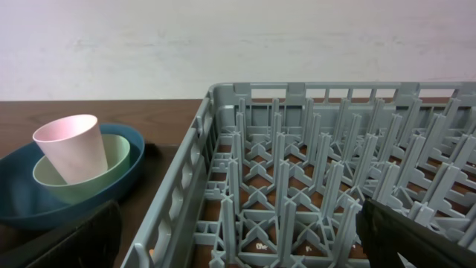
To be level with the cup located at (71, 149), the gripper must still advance 19.0 cm.
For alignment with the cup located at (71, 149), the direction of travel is left.
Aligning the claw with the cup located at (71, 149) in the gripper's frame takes 20.7 cm left and 7.2 cm down.
